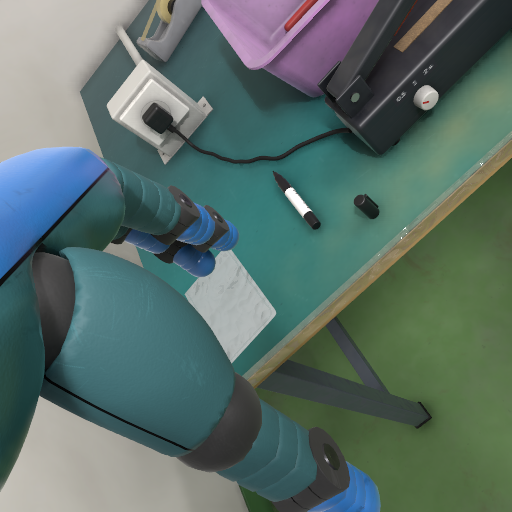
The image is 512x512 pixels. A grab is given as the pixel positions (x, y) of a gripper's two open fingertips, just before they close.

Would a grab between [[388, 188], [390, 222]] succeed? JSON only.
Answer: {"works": false, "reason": "slips"}

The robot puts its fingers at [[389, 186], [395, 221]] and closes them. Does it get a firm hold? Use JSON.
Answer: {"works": false, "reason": "misses"}

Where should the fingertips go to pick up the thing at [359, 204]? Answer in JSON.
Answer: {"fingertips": [[359, 223], [384, 197]]}

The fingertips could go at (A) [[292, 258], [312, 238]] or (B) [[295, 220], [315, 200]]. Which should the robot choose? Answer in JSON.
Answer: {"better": "B", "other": "misses"}

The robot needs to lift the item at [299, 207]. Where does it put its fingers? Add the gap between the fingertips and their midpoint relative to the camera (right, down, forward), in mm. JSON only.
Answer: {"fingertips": [[287, 208], [306, 189]], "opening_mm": 36, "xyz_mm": [53, -74, 622]}

